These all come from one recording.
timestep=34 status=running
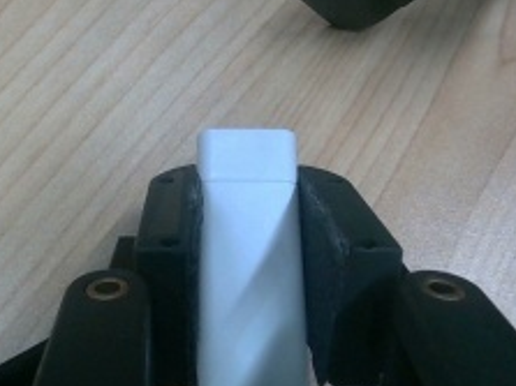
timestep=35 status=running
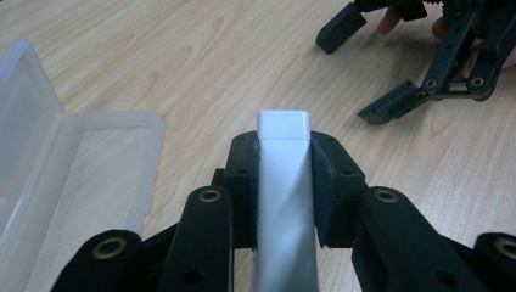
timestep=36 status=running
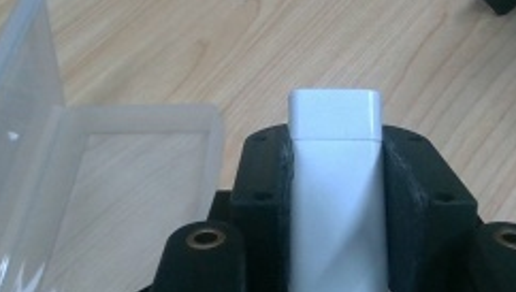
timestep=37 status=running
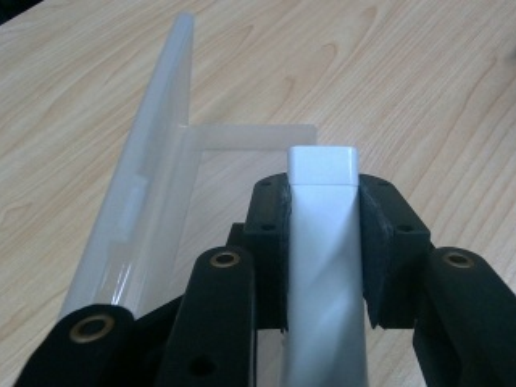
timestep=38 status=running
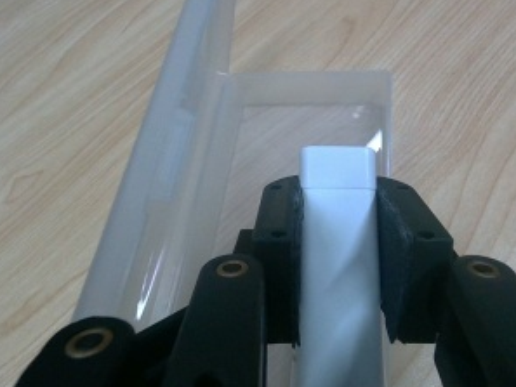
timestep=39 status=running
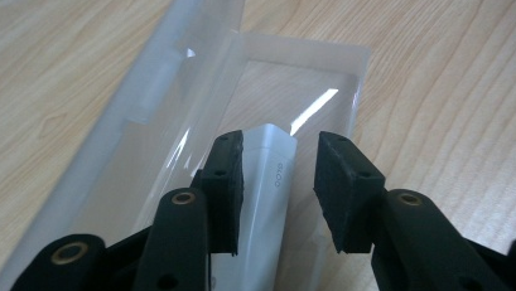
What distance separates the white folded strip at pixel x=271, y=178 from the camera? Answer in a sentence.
It's roughly 10.2 centimetres from the lens.
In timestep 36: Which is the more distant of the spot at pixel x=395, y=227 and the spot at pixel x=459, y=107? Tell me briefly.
Probably the spot at pixel x=459, y=107.
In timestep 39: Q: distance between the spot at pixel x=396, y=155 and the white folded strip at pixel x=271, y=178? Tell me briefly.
Estimated: 6.8 centimetres.
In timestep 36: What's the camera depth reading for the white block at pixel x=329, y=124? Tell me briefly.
8.5 centimetres or so.
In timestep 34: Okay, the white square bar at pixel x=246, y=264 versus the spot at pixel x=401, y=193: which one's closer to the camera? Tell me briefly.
The white square bar at pixel x=246, y=264.
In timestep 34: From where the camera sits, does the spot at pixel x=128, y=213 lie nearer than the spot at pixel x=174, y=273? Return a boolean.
false
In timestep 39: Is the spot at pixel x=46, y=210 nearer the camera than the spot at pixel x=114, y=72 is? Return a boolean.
true
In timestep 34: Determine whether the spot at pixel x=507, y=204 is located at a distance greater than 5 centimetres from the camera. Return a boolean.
true
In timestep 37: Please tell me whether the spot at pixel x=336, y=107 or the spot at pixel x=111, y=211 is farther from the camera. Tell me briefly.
The spot at pixel x=336, y=107, by depth.
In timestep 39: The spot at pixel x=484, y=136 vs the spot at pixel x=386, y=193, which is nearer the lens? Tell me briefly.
Looks like the spot at pixel x=386, y=193.
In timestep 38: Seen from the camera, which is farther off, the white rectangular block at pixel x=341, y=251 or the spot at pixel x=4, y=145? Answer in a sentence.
The farther one is the spot at pixel x=4, y=145.
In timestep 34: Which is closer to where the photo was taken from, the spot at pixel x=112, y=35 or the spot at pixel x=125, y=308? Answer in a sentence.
That's the spot at pixel x=125, y=308.
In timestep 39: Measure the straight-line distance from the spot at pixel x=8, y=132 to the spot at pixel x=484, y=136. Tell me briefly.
About 27.6 centimetres, straight-line.
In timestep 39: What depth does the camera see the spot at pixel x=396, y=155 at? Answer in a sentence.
I'd say 13.1 centimetres.
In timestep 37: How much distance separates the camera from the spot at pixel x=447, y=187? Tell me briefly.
17.2 centimetres or so.
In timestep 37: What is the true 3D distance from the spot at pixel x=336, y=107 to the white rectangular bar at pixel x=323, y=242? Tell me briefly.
roughly 15.1 centimetres
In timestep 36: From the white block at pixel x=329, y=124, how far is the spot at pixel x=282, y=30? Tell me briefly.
Straight line: 17.7 centimetres.
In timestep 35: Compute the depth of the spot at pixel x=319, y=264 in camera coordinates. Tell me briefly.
Close to 15.6 centimetres.
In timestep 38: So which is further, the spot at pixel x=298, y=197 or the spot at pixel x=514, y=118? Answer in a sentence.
I think the spot at pixel x=514, y=118.
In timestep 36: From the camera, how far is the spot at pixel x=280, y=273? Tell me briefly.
7.1 centimetres or so.
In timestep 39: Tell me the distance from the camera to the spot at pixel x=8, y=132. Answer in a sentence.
I'd estimate 17.8 centimetres.
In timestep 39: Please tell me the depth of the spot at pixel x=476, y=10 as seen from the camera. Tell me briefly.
About 16.1 centimetres.
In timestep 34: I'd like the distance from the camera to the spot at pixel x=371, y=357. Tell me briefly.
7.5 centimetres or so.
